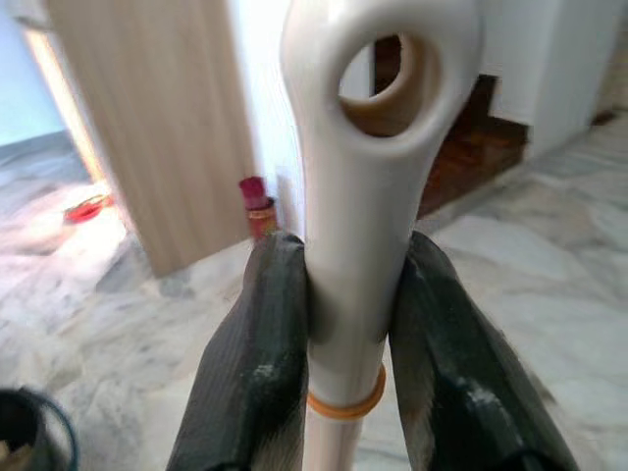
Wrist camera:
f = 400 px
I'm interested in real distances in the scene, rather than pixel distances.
est. distance the point at (89, 381) to the point at (98, 404)	0.084 meters
which farther the point at (569, 425) vs the point at (332, 155)	the point at (569, 425)
the point at (98, 404) camera depth	0.956 meters
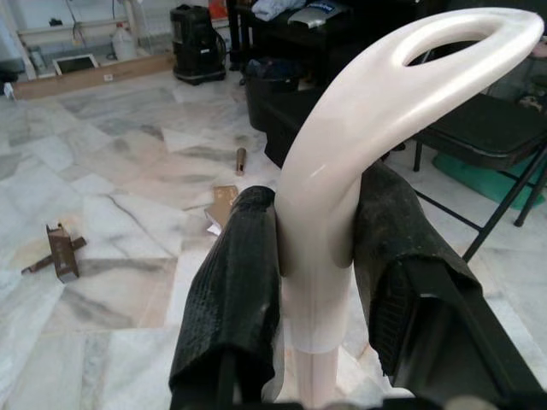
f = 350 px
est. distance the point at (238, 166) to the point at (314, 302)	1.325 meters
which farther the point at (508, 254) vs the point at (238, 166)	the point at (238, 166)
the point at (328, 350) camera depth	0.123 meters
